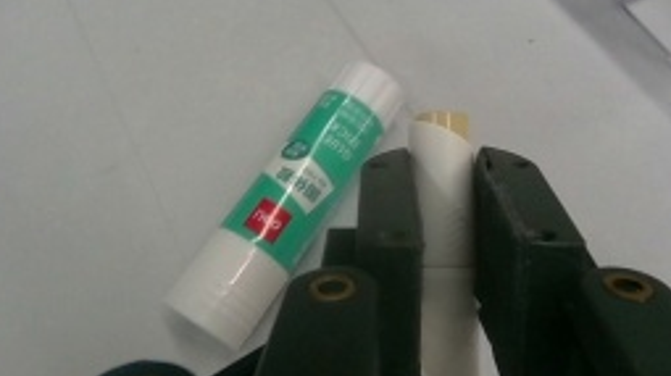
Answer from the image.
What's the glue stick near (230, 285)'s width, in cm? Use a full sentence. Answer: The span of the glue stick near (230, 285) from edge to edge is 2 cm.
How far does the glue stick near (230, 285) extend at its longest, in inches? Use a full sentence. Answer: End to end, the glue stick near (230, 285) spans about 4 in.
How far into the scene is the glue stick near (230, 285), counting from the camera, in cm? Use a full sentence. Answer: The z-distance from the camera to the glue stick near (230, 285) is 15 cm.
